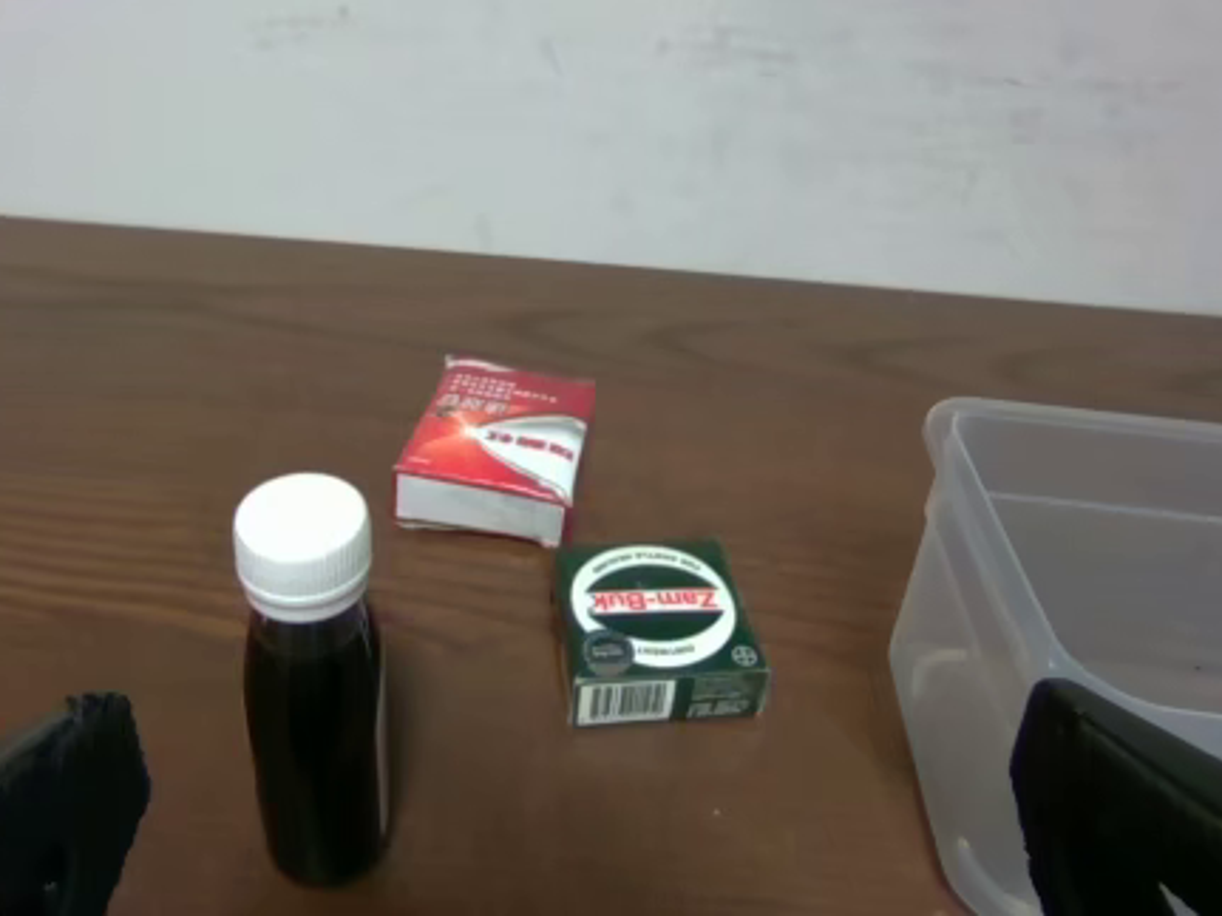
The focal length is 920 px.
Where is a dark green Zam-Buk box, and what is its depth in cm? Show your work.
Position in the image: (659, 642)
Opposite edges: (564, 638), (748, 626)
Apparent size = sqrt((748 - 564)^2 + (638 - 626)^2) = 184 px
Physical size ≈ 6.1 cm
Depth = focal length * physical size / apparent size = 920 * 6.1 / 184 = 30.5 cm
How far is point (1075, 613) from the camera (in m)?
0.321
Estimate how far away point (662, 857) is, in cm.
26.0
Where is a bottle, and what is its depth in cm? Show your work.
Position in the image: (313, 676)
Opposite edges: (246, 683), (385, 674)
Apparent size = sqrt((385 - 246)^2 + (683 - 674)^2) = 139 px
Physical size ≈ 3.2 cm
Depth = focal length * physical size / apparent size = 920 * 3.2 / 139 = 21.2 cm
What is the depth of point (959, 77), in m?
0.543
